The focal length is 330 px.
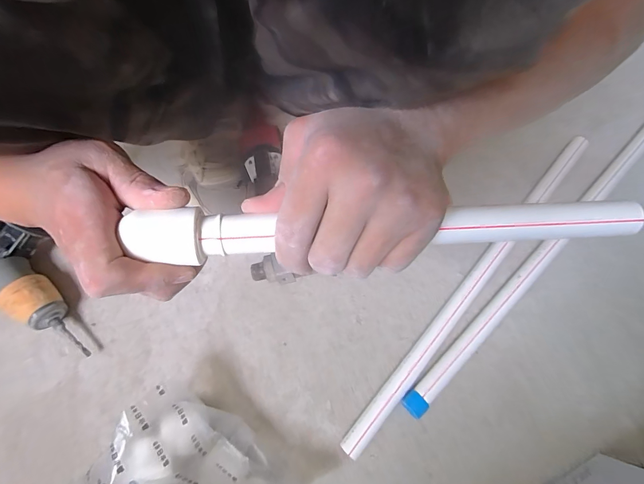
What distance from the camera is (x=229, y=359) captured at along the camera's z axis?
0.436 m

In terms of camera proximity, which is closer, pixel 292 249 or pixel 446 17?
pixel 446 17

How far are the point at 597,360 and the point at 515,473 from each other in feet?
0.594

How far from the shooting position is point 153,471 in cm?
35.0

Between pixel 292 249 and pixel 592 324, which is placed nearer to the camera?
pixel 292 249

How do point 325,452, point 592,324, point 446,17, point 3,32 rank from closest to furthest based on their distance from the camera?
point 446,17 → point 3,32 → point 325,452 → point 592,324

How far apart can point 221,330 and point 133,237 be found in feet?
0.952

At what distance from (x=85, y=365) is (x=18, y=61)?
1.310ft

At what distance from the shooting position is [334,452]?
0.394 meters

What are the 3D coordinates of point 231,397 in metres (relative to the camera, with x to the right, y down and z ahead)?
(-0.114, 0.196, 0.415)

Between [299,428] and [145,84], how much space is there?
39.6 cm

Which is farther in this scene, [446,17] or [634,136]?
[634,136]

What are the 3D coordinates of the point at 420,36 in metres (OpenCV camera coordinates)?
(0.037, -0.077, 0.123)

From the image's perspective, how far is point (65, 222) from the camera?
0.182 m

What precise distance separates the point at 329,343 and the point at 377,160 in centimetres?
32.3

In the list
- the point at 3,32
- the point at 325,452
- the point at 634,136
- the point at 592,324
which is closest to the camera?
the point at 3,32

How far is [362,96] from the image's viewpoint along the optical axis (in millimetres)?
198

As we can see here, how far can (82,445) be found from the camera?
0.399 metres

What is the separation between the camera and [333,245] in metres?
0.176

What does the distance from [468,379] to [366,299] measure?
0.531ft

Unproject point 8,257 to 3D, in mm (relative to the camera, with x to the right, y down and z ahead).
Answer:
(-409, 21, 429)

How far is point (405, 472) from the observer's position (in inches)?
15.22

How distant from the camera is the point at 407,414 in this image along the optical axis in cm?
40.9
